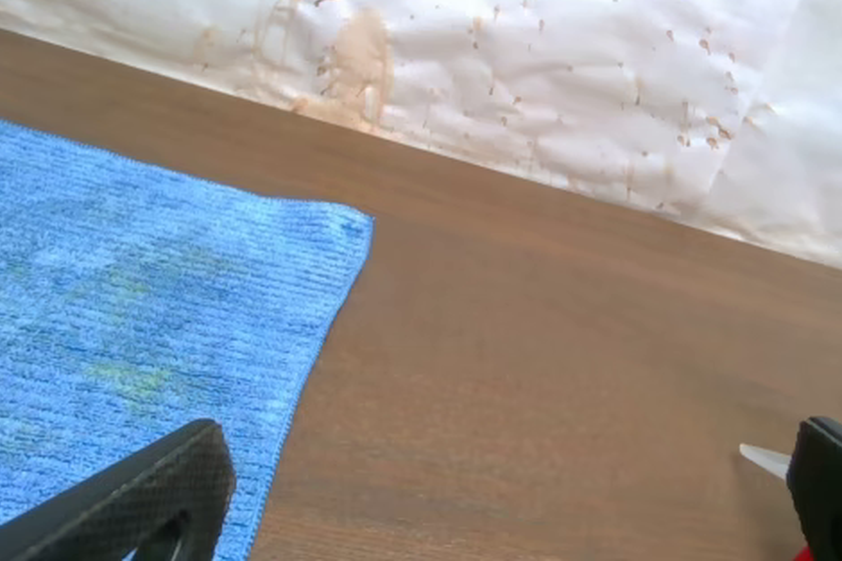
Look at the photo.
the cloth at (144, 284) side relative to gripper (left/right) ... left
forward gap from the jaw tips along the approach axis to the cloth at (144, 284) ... 20.3cm
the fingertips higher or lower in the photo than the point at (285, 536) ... higher
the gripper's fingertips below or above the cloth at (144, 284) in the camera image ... below
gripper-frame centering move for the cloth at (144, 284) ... left by 21.8cm, down by 9.8cm
